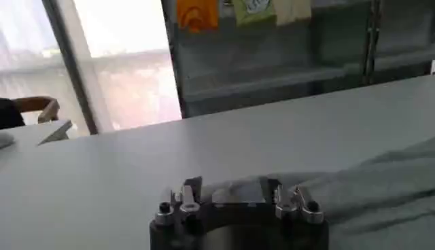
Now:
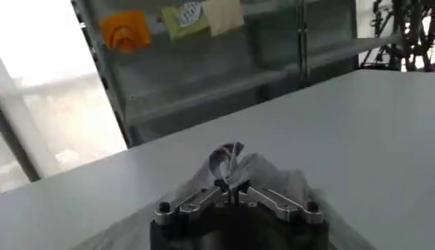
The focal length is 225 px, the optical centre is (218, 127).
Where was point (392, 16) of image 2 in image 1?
out of view
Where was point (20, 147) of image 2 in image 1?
[88, 106]
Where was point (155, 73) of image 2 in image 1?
[213, 56]
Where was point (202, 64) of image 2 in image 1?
[259, 53]
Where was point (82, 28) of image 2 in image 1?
[162, 6]
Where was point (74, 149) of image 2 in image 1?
[130, 116]
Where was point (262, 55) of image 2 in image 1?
[321, 51]
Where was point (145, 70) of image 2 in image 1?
[204, 52]
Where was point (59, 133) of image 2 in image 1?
[120, 100]
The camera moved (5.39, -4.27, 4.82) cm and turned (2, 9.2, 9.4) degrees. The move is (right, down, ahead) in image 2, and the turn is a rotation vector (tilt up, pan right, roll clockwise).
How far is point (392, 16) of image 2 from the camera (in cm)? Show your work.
Match in image 1: out of view, so can't triangulate
Depth by eye: about 180.5 cm
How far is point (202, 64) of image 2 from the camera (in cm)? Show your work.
Match in image 1: (259, 53)
Lens distortion: small
Without the rotation = (259, 53) rotated by (-2, -9.2, -9.4) degrees = (211, 60)
Disparity in x = 211 - 202 = 9 px, too small to triangulate
Depth by eye: about 147.1 cm
